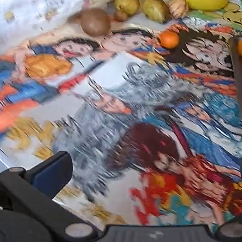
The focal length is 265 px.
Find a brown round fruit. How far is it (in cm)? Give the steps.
Location: (96, 21)
Opposite edges: (80, 22), (110, 22)
Size in the image = 110 - 80 = 30 px
True size ≈ 5.5 cm
Depth = focal length × true size / size in the image = 265 × 5.5 / 30 = 48.6 cm
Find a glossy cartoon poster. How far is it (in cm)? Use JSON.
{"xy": [90, 92], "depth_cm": 32.8}
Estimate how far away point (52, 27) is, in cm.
45.1
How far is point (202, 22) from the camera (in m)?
0.58
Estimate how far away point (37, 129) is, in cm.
24.7
